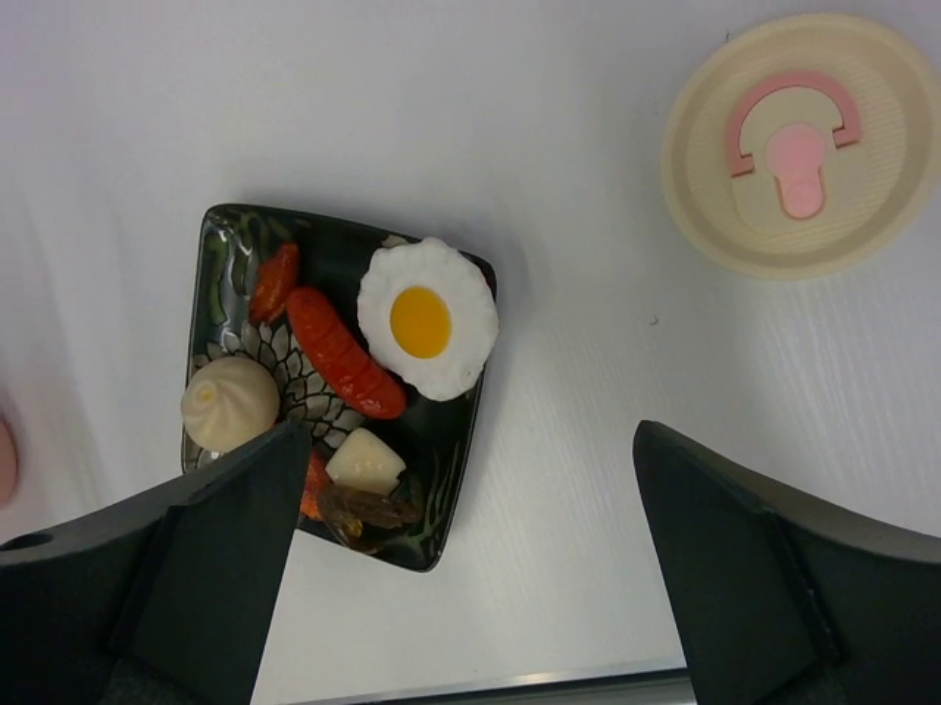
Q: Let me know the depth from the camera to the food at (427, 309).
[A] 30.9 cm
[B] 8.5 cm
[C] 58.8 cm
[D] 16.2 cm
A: [A] 30.9 cm
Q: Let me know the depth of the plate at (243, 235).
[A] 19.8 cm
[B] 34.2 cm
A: [B] 34.2 cm
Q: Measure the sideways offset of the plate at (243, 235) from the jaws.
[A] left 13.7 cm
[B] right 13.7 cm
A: [A] left 13.7 cm
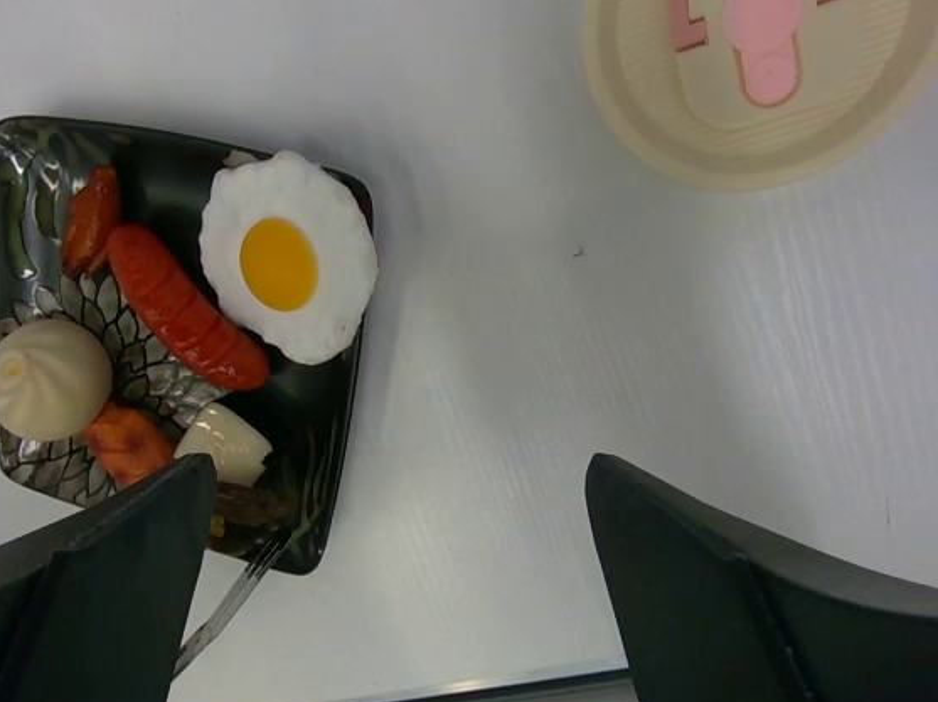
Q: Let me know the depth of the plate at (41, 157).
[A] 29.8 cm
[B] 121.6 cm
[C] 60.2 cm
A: [A] 29.8 cm
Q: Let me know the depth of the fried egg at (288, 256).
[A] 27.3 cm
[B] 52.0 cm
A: [A] 27.3 cm
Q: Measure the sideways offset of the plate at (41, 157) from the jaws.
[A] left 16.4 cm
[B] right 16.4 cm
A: [A] left 16.4 cm
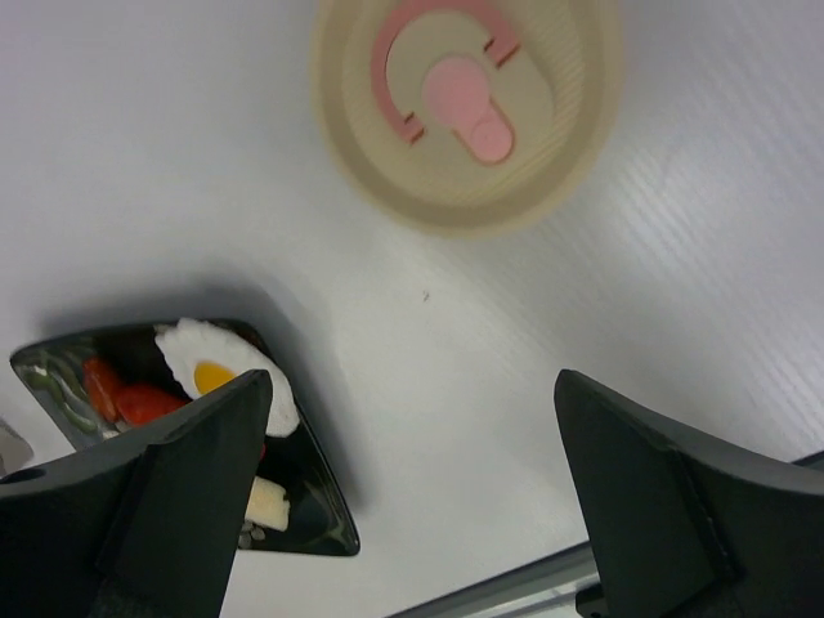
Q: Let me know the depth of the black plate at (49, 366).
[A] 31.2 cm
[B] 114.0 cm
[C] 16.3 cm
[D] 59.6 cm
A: [A] 31.2 cm
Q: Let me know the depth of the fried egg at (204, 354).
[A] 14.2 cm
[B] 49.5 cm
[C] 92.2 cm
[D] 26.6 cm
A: [D] 26.6 cm
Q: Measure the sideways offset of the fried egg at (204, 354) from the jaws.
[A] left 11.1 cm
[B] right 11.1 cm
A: [A] left 11.1 cm
